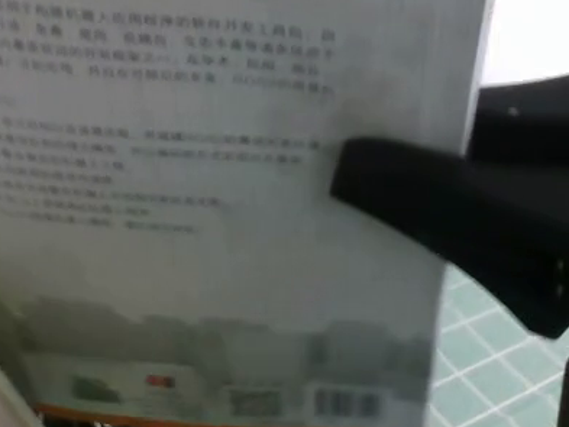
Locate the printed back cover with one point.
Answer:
[190,128]

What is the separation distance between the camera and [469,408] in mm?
692

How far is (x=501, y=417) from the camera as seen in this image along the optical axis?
69.2 cm

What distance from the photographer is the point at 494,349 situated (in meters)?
0.757

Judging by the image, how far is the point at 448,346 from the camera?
2.453 ft

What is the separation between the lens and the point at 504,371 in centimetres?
73.7

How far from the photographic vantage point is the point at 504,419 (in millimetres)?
692
